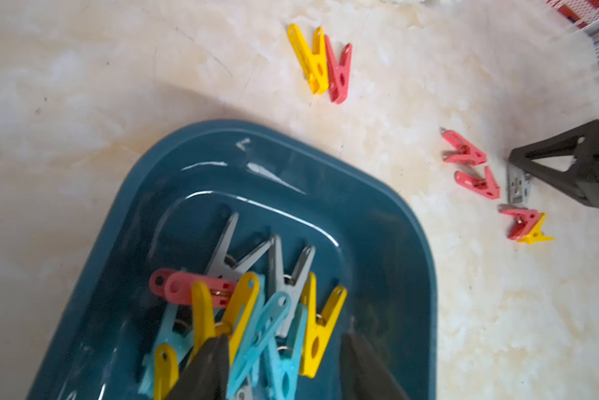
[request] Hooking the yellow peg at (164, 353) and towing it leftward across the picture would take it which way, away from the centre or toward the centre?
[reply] away from the centre
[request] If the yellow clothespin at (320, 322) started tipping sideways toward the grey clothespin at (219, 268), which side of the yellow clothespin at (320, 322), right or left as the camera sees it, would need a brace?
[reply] left
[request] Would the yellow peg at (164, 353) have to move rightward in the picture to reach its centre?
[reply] yes
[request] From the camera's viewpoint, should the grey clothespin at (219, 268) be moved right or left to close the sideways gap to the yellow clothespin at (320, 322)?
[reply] right
